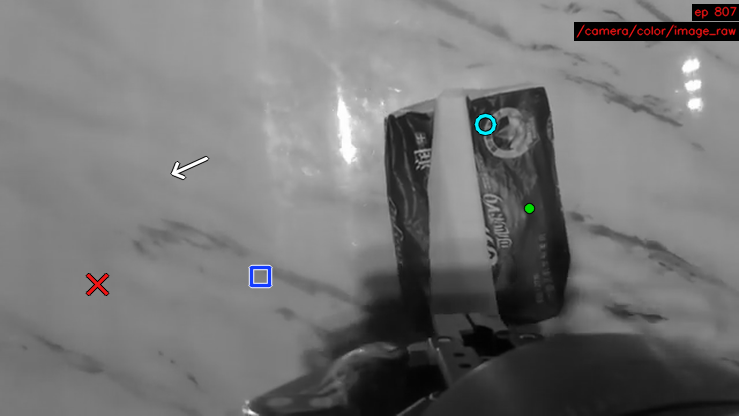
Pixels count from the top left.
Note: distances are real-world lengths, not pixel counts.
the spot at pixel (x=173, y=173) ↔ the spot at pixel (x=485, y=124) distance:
20.4 centimetres
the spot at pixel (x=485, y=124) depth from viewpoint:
31.1 centimetres
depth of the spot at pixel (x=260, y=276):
35.0 centimetres
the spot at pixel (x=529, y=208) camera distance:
31.2 centimetres
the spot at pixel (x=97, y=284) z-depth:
34.6 centimetres
